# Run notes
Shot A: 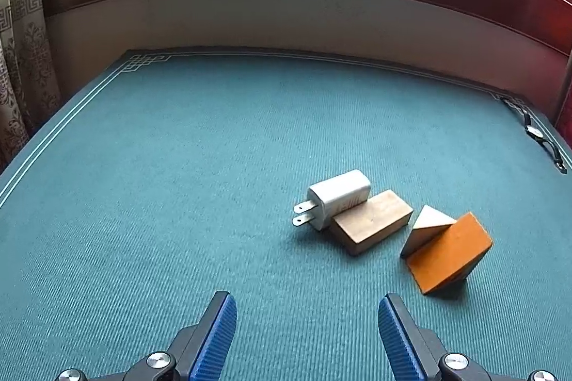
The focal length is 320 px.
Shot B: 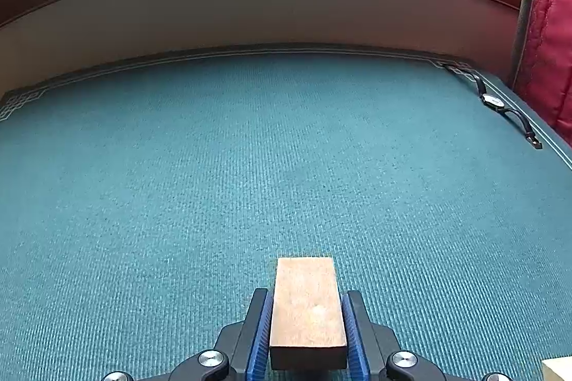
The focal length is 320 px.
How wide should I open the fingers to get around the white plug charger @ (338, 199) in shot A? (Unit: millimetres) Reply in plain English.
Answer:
It measures about 26 mm.
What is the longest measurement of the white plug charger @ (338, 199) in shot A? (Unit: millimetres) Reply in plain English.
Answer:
Roughly 62 mm.
